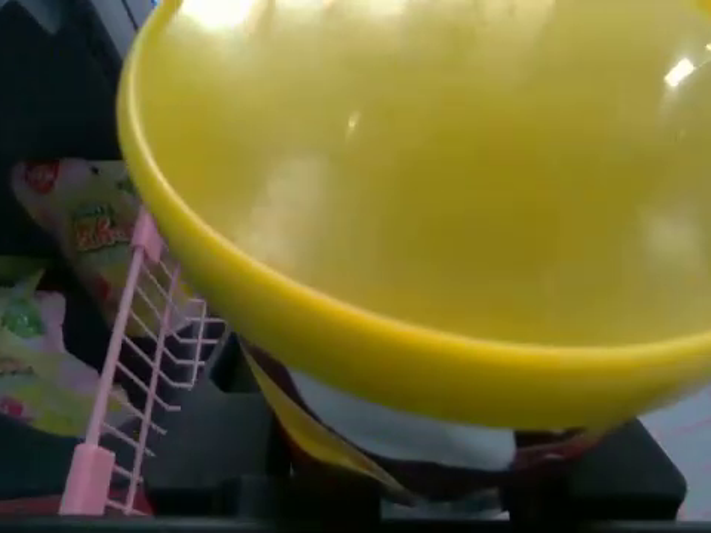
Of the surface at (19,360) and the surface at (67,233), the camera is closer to the surface at (19,360).
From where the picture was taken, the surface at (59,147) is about 0.457 metres away.
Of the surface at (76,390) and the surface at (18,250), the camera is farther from the surface at (18,250).
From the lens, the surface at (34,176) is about 0.458 metres away.
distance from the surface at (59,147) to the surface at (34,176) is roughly 0.038 metres
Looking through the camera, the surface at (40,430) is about 0.511 metres away.
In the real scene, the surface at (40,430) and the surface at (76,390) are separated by 0.138 metres, point to point.
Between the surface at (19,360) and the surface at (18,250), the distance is 0.275 metres.
